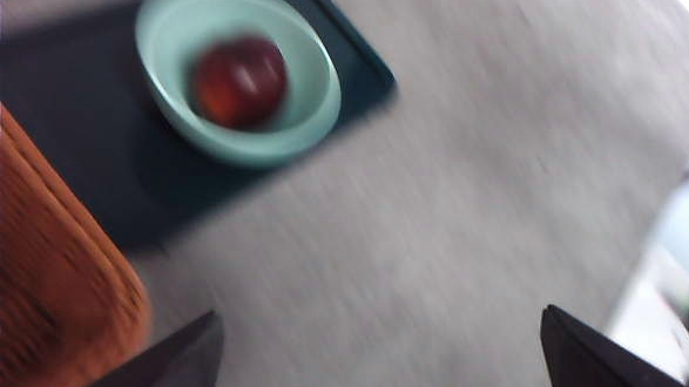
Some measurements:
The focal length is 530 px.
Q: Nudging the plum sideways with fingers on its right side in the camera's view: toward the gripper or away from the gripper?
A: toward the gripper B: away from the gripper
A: B
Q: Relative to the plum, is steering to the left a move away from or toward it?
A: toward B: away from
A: A
